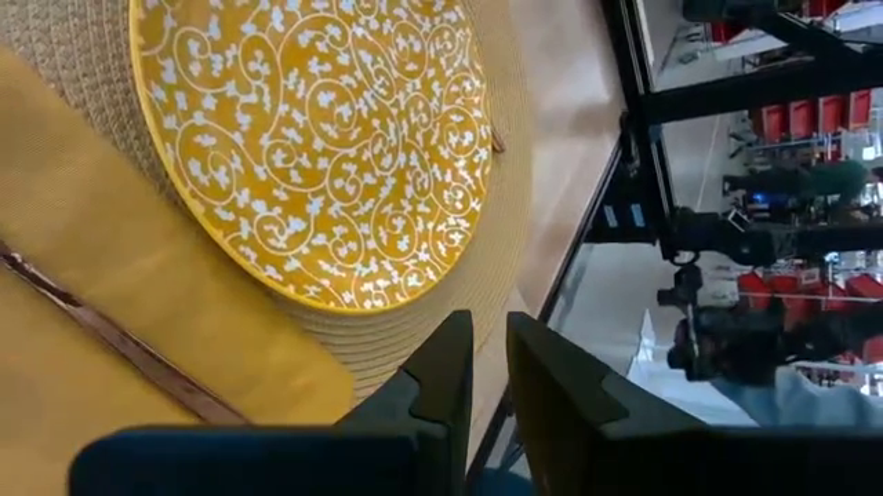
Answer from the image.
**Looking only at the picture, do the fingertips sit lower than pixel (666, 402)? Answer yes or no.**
No.

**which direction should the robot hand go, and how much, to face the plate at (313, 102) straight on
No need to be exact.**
74 mm to the left / 50 mm up.

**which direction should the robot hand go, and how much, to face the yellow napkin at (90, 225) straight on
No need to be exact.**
128 mm to the left / 14 mm up.

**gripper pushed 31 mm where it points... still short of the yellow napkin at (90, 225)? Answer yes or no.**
Yes.

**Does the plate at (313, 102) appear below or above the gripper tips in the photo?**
Above.

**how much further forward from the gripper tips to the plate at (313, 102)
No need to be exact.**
130 mm.

